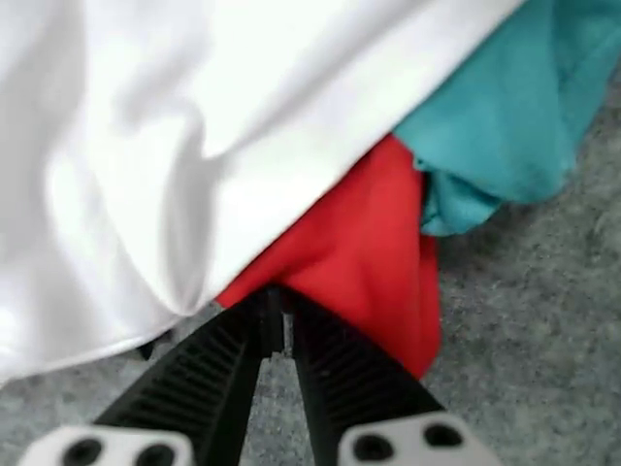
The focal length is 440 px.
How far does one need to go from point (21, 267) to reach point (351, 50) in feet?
0.37

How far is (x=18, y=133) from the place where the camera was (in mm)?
122

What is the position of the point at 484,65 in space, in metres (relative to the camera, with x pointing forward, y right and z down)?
(0.104, 0.044, -0.038)

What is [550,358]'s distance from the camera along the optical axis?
0.13 m

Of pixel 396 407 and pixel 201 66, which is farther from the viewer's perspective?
pixel 201 66

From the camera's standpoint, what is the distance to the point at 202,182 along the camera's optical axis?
0.12m

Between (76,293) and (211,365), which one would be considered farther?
(76,293)

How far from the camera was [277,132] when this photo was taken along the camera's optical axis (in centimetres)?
11.8

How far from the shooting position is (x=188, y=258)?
0.12 metres

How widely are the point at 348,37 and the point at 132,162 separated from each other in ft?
0.22

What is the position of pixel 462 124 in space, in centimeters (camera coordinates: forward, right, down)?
(10.6, 3.9, -2.5)

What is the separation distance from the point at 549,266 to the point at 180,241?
0.10 m

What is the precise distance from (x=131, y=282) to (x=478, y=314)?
10.2 centimetres

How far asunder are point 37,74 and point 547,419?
6.98 inches

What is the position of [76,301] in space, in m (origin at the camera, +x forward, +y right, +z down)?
(0.134, -0.067, 0.022)

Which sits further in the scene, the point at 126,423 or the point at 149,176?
the point at 149,176

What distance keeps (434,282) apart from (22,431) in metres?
0.14

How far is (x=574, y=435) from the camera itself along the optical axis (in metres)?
0.13

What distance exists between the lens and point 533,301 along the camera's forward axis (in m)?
0.13

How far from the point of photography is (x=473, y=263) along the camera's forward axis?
12.7 cm

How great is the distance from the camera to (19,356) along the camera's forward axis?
13.5cm
